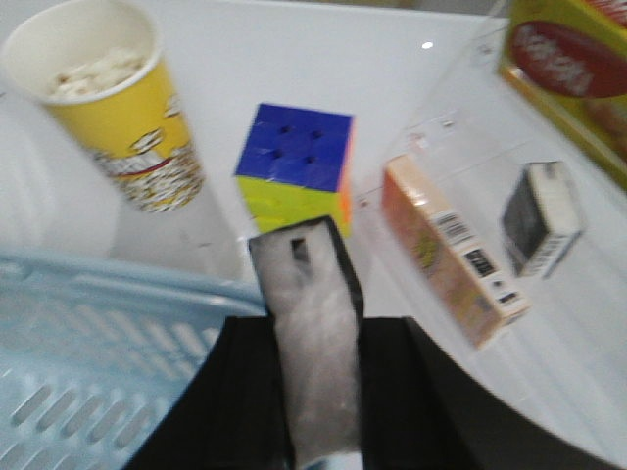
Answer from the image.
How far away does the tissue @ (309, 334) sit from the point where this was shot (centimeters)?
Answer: 10.4 centimeters
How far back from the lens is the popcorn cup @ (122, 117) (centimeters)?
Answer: 35.7 centimeters
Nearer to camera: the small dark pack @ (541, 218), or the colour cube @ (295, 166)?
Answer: the small dark pack
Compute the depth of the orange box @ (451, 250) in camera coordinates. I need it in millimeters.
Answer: 358 millimeters
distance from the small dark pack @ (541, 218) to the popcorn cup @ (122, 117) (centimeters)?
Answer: 29.7 centimeters
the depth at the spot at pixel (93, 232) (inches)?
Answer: 18.9 inches
